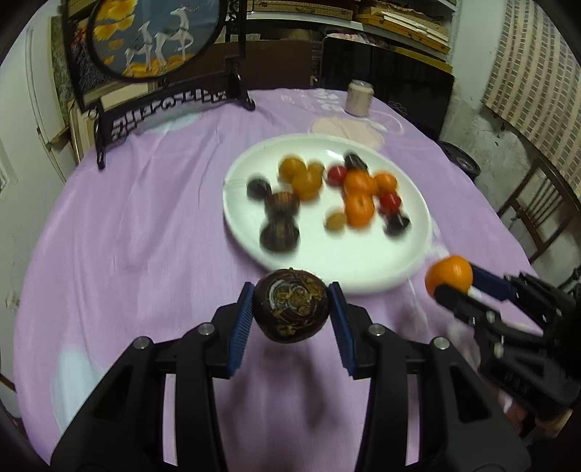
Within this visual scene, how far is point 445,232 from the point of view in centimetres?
26.6

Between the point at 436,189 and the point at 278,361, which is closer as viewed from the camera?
the point at 278,361

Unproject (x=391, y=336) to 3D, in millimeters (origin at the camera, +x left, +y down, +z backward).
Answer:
(-37, 38, -69)

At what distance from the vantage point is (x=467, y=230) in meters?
0.27

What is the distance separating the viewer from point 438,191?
32.3cm

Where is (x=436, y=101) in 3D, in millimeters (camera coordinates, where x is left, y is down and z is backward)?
(-976, -864, -1072)

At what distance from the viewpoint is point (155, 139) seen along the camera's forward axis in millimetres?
383

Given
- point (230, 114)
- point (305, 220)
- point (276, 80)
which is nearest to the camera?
point (305, 220)

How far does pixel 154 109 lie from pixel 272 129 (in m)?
0.29

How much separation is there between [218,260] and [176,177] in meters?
0.17

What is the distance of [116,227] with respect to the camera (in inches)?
9.16

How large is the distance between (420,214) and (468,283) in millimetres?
147

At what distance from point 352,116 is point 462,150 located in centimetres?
129.8

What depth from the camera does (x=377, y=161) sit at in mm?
316

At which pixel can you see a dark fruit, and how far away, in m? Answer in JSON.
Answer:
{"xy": [291, 308], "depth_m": 0.100}

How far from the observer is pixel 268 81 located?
0.99 meters

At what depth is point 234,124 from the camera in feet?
1.38

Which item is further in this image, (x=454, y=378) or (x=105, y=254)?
(x=105, y=254)
